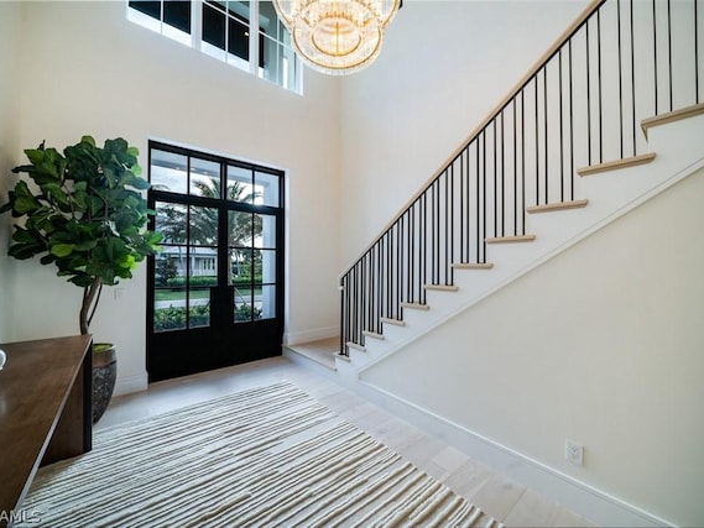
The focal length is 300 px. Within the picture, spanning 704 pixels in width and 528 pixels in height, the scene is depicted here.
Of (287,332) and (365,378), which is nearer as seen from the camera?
(365,378)

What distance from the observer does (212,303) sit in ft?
12.9

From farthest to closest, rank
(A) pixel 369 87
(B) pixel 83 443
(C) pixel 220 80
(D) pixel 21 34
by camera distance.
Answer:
(A) pixel 369 87 > (C) pixel 220 80 > (D) pixel 21 34 > (B) pixel 83 443

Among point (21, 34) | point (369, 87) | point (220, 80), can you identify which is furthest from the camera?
point (369, 87)

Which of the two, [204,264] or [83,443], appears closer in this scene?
[83,443]

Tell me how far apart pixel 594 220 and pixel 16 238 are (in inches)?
160

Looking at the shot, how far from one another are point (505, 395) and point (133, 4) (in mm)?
5496

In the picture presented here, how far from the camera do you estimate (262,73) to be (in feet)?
14.7

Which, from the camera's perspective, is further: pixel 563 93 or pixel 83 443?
pixel 563 93

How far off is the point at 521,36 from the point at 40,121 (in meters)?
4.82

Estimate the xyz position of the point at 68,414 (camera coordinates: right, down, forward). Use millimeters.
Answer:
(-2056, 1094, 2138)

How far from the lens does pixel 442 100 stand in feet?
12.3

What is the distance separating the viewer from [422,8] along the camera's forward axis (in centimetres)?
396

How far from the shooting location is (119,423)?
2.60 m

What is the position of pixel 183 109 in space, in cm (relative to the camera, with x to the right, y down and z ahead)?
(-206, -189, 361)

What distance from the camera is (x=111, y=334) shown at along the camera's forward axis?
10.3 ft

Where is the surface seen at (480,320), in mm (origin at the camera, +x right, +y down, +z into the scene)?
(933, 414, 2179)

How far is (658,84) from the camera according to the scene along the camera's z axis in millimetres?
2356

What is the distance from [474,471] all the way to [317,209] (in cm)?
390

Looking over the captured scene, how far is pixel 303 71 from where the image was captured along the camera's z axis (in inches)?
188

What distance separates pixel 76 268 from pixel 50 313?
0.70 meters

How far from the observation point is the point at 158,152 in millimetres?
3559

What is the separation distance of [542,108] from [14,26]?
4.86 metres
